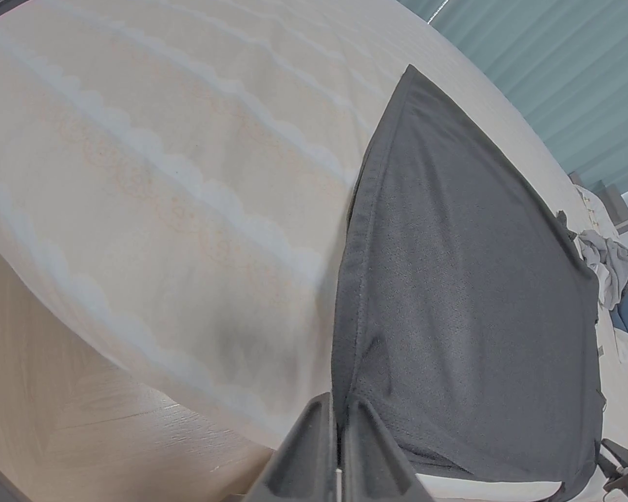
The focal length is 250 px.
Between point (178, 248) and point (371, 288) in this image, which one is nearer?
point (178, 248)

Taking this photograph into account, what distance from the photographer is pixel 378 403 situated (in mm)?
117

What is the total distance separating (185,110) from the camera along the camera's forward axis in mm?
140

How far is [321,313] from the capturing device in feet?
0.413

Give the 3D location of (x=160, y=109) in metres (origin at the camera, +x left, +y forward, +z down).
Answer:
(0.095, 0.133, -0.087)

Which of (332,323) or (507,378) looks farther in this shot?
(507,378)

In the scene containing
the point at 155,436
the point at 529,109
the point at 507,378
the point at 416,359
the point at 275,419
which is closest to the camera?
the point at 275,419

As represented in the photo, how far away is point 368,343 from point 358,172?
119mm

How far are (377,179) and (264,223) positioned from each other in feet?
0.296

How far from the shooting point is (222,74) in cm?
16.6

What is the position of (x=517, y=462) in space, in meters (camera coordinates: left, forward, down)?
(-0.178, 0.135, 0.187)

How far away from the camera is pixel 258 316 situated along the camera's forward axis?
11.4cm

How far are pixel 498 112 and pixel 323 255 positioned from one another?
791 millimetres

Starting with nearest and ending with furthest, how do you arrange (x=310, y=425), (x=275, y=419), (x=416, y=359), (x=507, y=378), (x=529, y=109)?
(x=310, y=425), (x=275, y=419), (x=416, y=359), (x=507, y=378), (x=529, y=109)

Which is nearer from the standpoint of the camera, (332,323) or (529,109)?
(332,323)

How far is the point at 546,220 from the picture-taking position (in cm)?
33.4

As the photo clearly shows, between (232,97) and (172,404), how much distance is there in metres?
0.521

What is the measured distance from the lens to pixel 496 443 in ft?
0.440

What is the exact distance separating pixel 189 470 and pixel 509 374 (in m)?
0.561

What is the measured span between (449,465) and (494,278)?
0.545 feet

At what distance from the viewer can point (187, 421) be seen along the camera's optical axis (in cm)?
40.3

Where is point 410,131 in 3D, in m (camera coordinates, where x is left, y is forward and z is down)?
(-0.096, 0.235, -0.124)

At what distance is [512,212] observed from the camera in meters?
0.273
